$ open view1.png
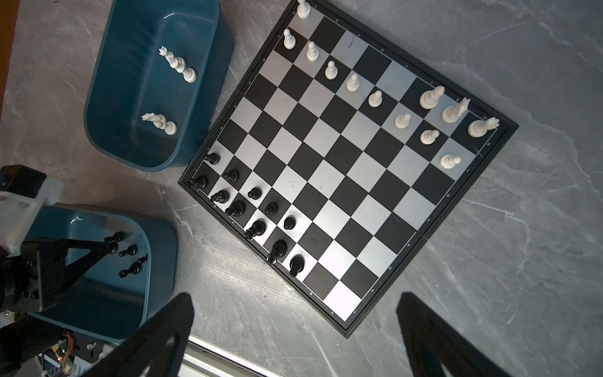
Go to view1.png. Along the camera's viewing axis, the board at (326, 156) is 28.1cm out.
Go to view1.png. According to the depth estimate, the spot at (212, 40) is 26.4cm from the camera.
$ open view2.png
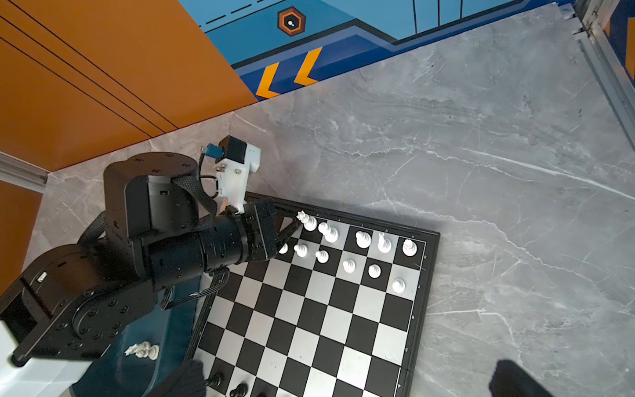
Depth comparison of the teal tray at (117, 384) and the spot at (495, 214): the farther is the teal tray at (117, 384).
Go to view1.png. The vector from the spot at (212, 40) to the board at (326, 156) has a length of 19.7cm.
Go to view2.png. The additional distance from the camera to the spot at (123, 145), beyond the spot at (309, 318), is 34.2cm.
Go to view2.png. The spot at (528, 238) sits 34.3cm from the camera.
